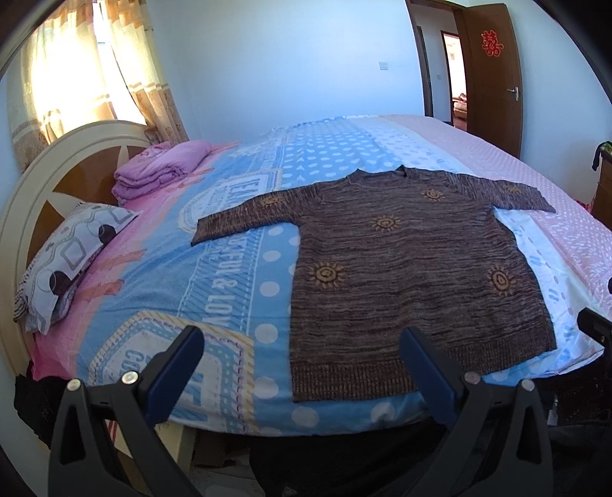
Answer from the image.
What is the depth value of the spot at <104, 200> in m? Digits only. Answer: 0.874
Report the point-to-point distance between the spot at <298, 99> and the spot at <260, 339>. I need it in m. Digits only. Answer: 2.344
From this vantage point, how far off is the spot at <294, 106> in m? Digits only. Answer: 1.962
Estimate the distance between the camera and the spot at <233, 407>. I need it in m. Digits only. Answer: 0.228
distance from camera to the spot at <218, 319> in m? Digits only. Answer: 0.312
